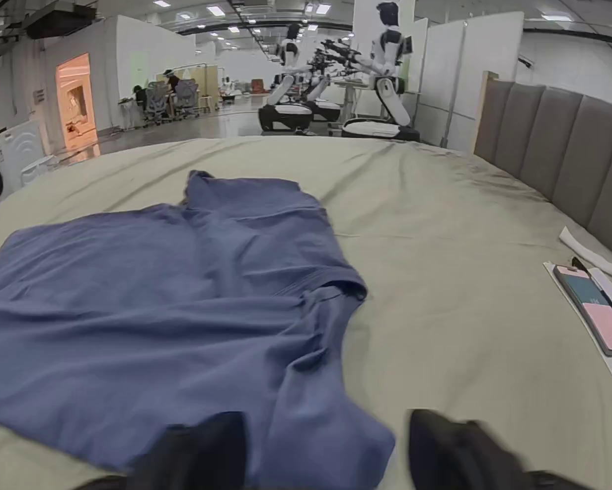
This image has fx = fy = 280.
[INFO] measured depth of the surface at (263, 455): 12.2 cm
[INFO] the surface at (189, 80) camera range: 561.4 cm
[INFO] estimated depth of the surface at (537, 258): 33.7 cm
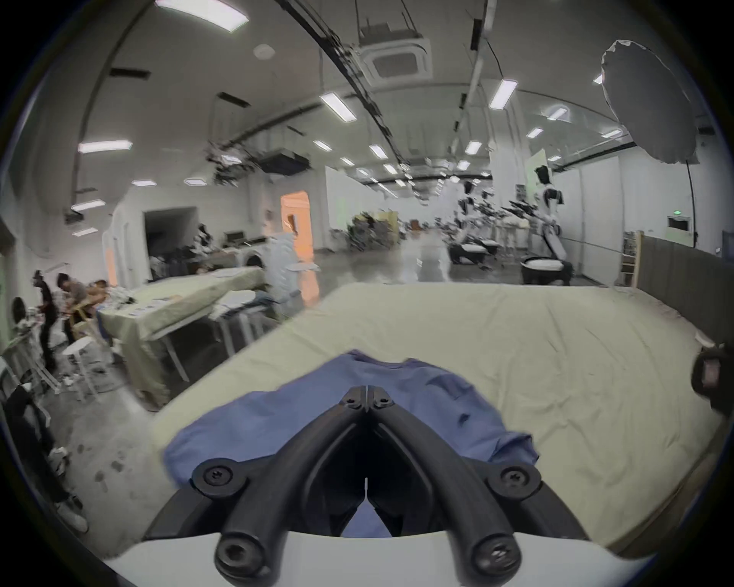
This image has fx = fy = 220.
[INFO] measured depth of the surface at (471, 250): 361.0 cm
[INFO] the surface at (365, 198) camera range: 832.3 cm
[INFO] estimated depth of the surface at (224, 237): 600.2 cm
